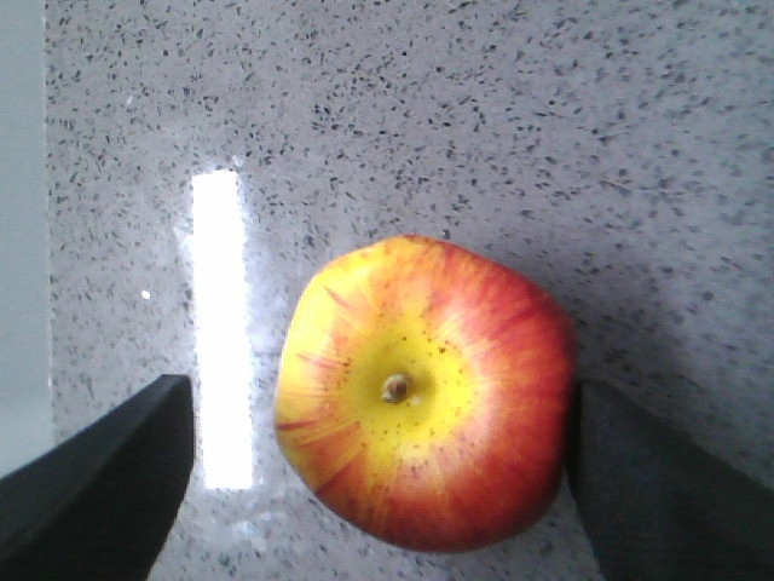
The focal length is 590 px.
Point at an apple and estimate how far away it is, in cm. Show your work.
Pixel: (426, 381)
Opposite edges: (399, 545), (449, 243)
Apparent size = √((449 − 399)² + (545 − 243)²) = 306 px
True size ≈ 6.1 cm
Depth = focal length × true size ÷ apparent size = 590 × 6.1 ÷ 306 = 11.8 cm
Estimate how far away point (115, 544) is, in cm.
8.4
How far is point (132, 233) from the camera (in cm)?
20.8
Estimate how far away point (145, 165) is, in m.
0.21
